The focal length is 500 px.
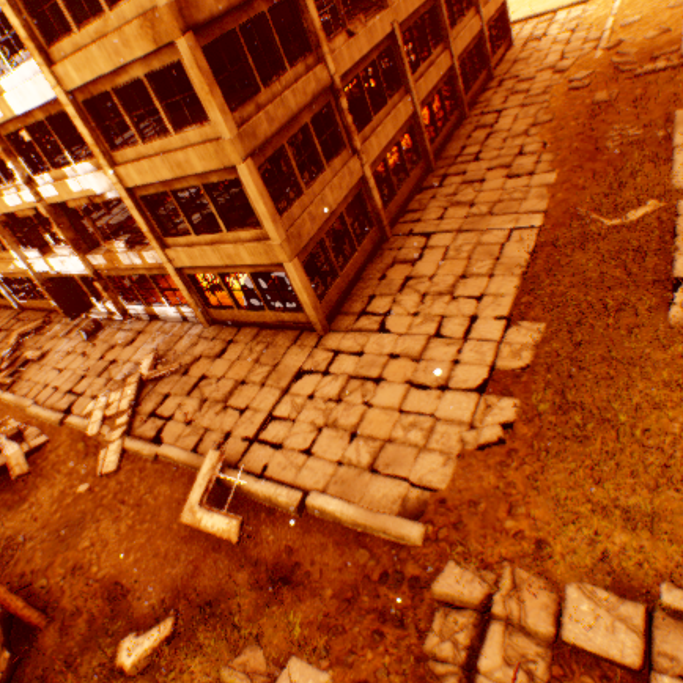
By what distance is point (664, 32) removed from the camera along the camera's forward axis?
23022 millimetres

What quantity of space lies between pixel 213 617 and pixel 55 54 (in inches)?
545

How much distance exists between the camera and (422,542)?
9622 millimetres

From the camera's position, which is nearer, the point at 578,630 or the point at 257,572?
the point at 578,630

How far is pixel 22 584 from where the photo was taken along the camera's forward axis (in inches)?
444

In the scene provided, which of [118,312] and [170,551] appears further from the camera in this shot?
[118,312]

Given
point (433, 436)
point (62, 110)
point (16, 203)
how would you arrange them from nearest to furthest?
point (433, 436) → point (62, 110) → point (16, 203)

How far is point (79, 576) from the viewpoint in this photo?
1115cm

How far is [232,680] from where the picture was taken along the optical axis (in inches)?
319

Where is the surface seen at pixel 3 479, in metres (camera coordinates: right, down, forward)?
(-10.63, 4.30, 15.02)

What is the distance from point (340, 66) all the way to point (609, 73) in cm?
1328

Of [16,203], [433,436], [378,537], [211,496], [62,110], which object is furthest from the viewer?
[16,203]

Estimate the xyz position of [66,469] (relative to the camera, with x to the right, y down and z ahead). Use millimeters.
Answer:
(-8259, 3804, 14527)

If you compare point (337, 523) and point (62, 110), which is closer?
point (337, 523)

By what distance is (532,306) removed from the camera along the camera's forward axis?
43.8ft

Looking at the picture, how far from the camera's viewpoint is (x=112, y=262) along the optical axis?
696 inches

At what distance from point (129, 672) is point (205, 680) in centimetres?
160

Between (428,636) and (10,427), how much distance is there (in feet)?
52.0

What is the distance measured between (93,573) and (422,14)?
22132 mm

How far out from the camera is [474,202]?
17869 millimetres

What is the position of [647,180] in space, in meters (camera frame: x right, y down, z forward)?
(8.50, -4.64, 15.07)

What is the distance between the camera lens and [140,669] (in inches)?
353

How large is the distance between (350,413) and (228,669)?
5.76 m
